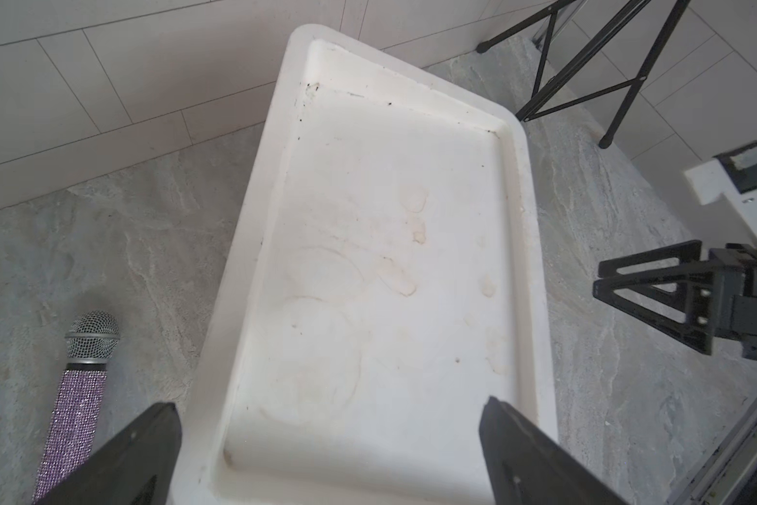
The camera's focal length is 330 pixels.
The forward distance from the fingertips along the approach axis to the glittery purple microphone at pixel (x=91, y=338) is 0.189 meters.
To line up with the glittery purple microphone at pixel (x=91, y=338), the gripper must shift left.
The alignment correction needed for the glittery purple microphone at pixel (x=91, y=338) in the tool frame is 0.248 meters left and 0.158 meters down.
